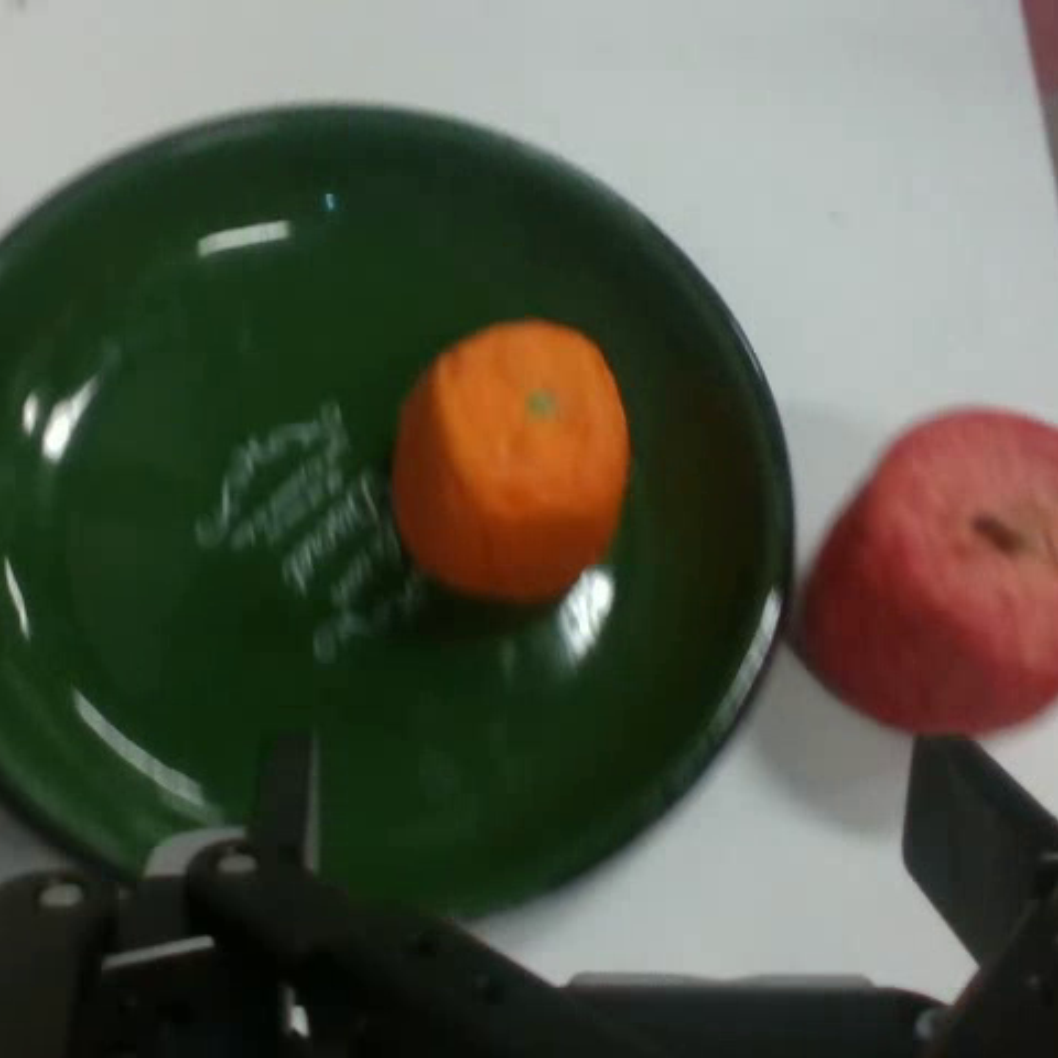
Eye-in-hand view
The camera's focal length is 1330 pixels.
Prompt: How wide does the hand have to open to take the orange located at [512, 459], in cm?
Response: 6.0 cm

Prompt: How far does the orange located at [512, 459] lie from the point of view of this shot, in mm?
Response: 313 mm

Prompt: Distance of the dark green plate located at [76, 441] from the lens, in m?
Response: 0.350 m

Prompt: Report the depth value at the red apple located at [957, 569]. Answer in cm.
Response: 29.9 cm

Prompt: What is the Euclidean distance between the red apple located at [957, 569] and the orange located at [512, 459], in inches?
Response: 4.0 in

